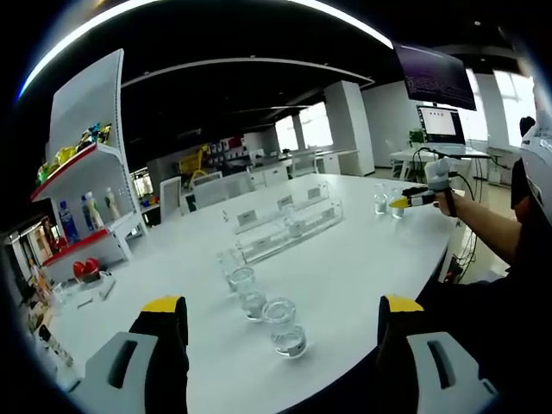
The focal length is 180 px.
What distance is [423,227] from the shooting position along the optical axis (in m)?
0.391

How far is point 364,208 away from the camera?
2.012 ft

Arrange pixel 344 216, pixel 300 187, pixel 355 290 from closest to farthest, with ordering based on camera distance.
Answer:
pixel 355 290, pixel 344 216, pixel 300 187

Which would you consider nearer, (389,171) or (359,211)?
(359,211)

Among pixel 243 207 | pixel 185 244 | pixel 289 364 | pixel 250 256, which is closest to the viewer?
pixel 289 364

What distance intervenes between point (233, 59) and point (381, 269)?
3.188 meters

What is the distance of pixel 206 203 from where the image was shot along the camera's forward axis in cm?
122.7

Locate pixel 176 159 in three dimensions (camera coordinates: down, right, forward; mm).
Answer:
(-1575, -3233, 4778)

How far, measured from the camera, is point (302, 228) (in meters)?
0.502

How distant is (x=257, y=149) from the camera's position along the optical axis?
5.594m

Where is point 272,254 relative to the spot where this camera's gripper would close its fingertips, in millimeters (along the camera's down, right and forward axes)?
(61, -20, 333)

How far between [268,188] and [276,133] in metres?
4.935

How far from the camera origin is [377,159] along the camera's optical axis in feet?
15.842

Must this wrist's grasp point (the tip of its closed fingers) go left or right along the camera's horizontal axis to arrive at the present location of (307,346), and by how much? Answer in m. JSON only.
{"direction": "right", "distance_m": 0.038}

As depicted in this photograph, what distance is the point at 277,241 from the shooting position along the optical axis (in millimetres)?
469

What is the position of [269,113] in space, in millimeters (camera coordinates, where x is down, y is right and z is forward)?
(-3191, -403, 5403)

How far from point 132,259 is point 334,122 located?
4962 mm

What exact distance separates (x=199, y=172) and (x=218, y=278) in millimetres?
2465

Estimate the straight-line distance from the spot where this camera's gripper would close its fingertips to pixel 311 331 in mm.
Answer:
167

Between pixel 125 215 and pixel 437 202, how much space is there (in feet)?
4.215

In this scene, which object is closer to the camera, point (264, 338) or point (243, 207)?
point (264, 338)

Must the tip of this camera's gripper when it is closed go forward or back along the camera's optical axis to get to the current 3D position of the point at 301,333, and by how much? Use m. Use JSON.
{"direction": "forward", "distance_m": 0.059}

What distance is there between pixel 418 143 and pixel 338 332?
3000mm

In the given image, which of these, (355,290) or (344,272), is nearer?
(355,290)

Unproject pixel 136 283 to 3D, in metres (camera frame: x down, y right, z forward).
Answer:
(0.227, -0.452, 0.400)

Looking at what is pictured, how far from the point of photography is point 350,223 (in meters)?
0.523

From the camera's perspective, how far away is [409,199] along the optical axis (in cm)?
39.9
